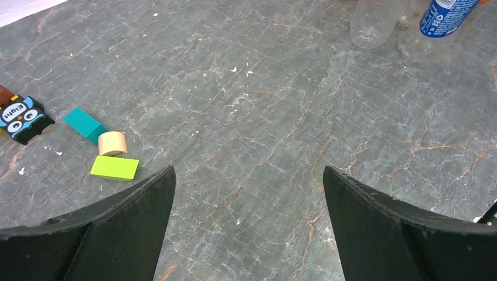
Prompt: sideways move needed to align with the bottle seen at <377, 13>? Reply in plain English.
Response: Maybe 180 millimeters right.

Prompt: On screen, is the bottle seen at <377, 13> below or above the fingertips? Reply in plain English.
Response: The bottle seen at <377, 13> appears above the fingertips in the frame.

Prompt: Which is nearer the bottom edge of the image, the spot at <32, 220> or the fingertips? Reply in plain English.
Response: The spot at <32, 220> is closer to the bottom edge than the fingertips.

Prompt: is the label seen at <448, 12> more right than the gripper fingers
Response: yep

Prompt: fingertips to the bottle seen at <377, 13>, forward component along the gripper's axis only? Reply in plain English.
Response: Something like 284 millimeters.

